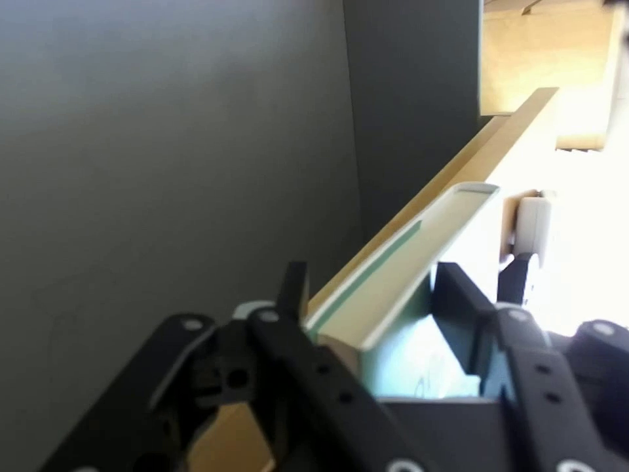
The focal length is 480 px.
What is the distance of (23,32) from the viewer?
11.02 inches

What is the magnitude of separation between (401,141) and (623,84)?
1.29m

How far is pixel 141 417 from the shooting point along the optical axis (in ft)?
0.28

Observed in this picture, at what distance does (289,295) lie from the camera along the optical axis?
0.452 ft

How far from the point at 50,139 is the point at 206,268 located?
18.4 centimetres

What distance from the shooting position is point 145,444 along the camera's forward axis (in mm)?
80

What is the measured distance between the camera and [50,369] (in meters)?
0.32

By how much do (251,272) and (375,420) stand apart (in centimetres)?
43.0

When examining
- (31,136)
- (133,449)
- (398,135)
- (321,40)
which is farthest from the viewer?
(398,135)

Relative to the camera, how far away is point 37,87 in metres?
0.29

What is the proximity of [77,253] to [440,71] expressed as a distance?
0.42 metres

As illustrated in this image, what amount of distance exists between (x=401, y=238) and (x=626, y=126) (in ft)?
5.66

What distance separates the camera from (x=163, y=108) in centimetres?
37.8

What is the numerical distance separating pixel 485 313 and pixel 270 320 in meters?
0.06

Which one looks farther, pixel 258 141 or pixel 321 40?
pixel 321 40

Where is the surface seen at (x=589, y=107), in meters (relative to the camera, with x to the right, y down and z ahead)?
(0.844, -0.396, 1.550)

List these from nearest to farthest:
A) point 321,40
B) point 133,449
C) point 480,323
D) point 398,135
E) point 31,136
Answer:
point 133,449
point 480,323
point 31,136
point 321,40
point 398,135

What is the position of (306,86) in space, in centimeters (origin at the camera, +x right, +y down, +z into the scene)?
(-1.0, -16.8, 54.2)

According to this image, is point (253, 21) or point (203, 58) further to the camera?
point (253, 21)

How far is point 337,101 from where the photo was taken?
1.968 ft

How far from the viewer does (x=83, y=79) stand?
31.7 centimetres

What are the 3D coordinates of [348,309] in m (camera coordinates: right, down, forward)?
(0.010, 0.022, 0.147)

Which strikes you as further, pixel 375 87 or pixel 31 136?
pixel 375 87
